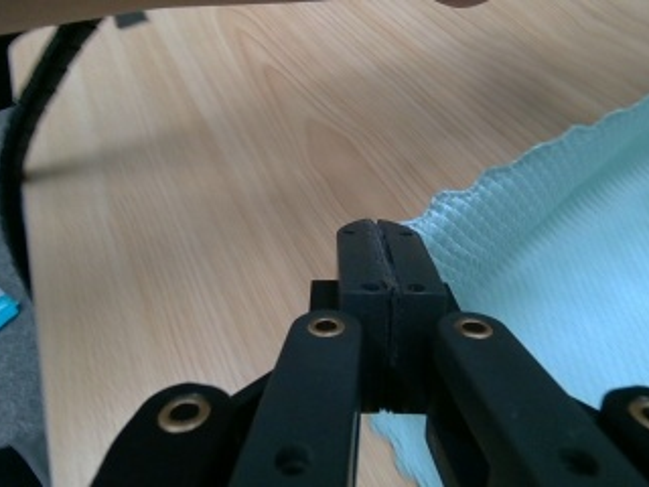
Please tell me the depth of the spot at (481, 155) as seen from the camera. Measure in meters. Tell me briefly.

Looking through the camera, the spot at (481, 155) is about 0.203 m away.

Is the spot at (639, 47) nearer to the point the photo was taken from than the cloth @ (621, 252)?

Nope

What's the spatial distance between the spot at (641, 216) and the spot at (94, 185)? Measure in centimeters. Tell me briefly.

Taking depth into account, the spot at (641, 216) and the spot at (94, 185) are 23.9 cm apart.

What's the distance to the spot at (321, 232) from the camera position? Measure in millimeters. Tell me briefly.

The range from the camera to the spot at (321, 232) is 184 mm.

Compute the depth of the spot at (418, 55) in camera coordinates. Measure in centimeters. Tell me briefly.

In camera coordinates, the spot at (418, 55) has a depth of 25.3 cm.

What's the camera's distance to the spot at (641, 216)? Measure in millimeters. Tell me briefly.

Looking through the camera, the spot at (641, 216) is about 169 mm away.

